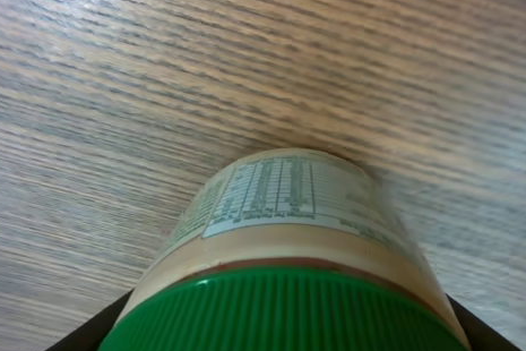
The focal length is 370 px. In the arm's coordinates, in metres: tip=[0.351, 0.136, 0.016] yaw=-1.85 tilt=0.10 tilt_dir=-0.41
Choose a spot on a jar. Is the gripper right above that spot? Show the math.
Jar: pixel (292, 272)
Spot straight below the gripper: (287, 247)
Offset right in the image ≈ 0.001 m
Offset up in the image ≈ 0.030 m, after correcting for the viewing angle (in raw pixels, the point is below the landing spot)
Image right, in the arm's axes = (cos(yaw), sin(yaw)) = (cos(-1.85), sin(-1.85)) = (-0.276, -0.961)
Image up, in the arm's axes = (-sin(yaw), cos(yaw)) = (0.961, -0.276)
Move = offset right × image right + offset up × image up = 0.001 × (-0.276, -0.961) + 0.030 × (0.961, -0.276) = (0.029, -0.009) m
New position = tip + move = (0.351, 0.136) + (0.029, -0.009) = (0.380, 0.127) m
Length of the move = √(0.029² + (-0.009)²) = 0.030 m
Lined up (within 0.02 m)? 0.030 ≥ 0.02, so no
